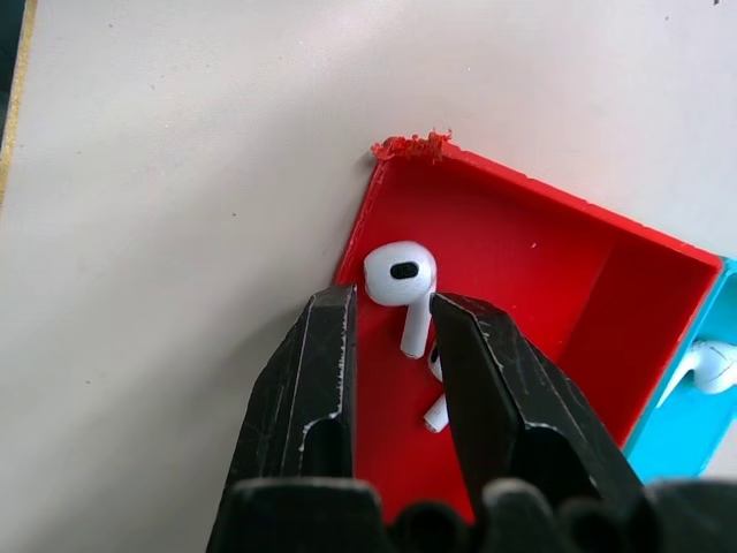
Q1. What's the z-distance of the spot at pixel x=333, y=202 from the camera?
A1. 113 millimeters

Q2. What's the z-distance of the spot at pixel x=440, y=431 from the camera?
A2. 131 millimeters

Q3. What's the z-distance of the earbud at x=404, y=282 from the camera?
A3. 110 millimeters

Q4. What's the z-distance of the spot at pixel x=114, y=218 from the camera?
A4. 105 millimeters

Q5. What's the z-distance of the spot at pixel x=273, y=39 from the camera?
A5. 103 millimeters

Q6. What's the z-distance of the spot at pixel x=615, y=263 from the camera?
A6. 122 millimeters

